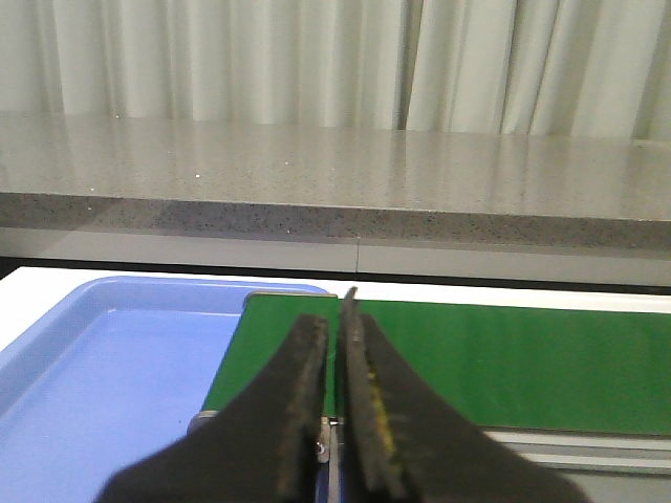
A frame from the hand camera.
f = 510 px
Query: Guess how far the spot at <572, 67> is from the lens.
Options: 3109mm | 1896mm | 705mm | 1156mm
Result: 1156mm
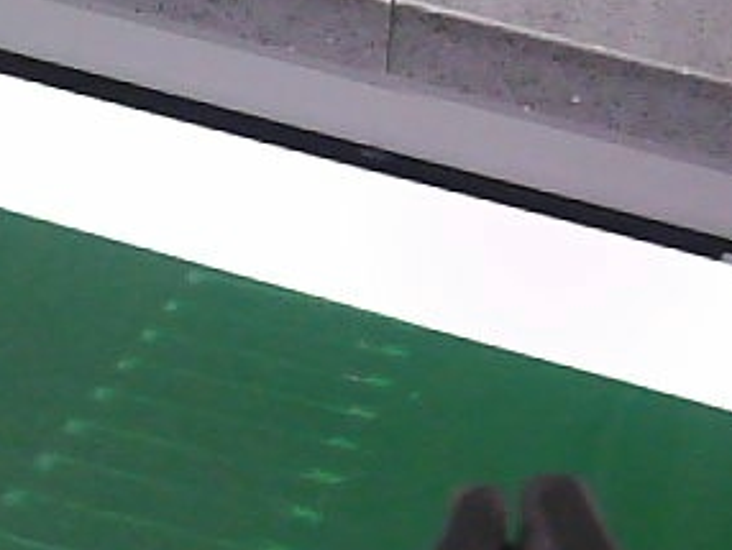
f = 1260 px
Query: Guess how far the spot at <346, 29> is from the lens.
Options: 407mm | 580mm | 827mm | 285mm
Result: 580mm
